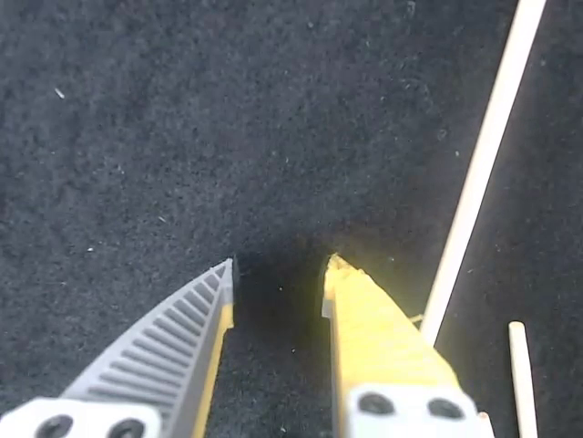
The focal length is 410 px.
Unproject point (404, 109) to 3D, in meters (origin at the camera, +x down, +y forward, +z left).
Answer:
(-0.029, 0.116, -0.034)

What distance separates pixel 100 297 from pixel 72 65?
0.220ft

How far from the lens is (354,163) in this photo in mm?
119

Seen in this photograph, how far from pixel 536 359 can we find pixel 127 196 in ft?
0.466

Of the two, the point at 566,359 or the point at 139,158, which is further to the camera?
the point at 566,359

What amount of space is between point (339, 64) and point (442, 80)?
0.029m

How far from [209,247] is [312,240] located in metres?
0.031

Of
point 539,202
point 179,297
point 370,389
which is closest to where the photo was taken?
point 370,389

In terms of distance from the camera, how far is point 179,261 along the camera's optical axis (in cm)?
12.6

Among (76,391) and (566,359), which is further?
(566,359)

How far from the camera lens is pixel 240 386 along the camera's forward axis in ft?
0.456

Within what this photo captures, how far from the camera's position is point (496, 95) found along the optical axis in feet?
0.376

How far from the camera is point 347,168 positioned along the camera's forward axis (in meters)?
0.120

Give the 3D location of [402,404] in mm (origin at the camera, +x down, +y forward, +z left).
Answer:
(33, 71, -21)

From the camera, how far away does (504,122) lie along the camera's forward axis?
11.7cm

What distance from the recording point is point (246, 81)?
4.41 inches

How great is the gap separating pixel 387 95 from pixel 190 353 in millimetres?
83

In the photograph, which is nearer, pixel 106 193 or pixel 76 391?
pixel 76 391

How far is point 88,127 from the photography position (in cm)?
11.4

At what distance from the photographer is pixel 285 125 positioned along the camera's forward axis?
0.116m

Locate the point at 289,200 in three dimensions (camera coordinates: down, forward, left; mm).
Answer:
(-4, 122, -2)

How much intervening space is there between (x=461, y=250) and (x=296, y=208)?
52mm

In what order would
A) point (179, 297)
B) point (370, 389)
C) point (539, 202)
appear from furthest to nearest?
point (539, 202)
point (179, 297)
point (370, 389)
